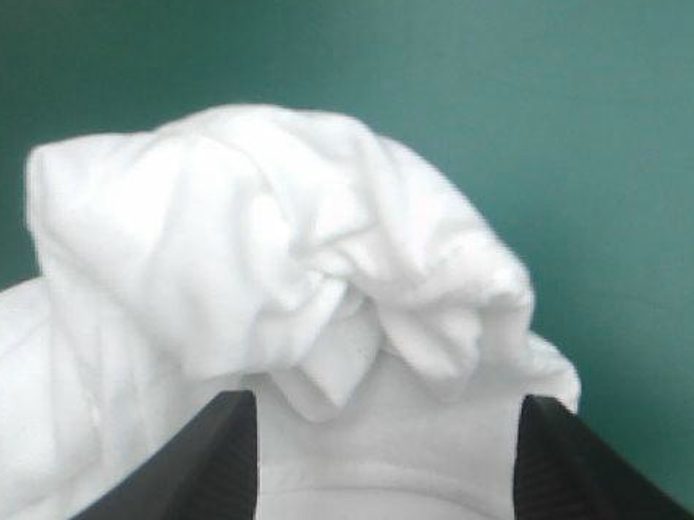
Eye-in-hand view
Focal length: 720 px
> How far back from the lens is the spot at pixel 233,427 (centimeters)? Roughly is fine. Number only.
10
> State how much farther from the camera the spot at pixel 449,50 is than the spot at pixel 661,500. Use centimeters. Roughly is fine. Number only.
8
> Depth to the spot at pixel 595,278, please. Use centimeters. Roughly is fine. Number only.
16
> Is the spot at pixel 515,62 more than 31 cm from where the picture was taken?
nope
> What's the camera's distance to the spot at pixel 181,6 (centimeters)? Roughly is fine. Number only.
18
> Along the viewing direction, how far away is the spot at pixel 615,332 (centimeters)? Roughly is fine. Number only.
16
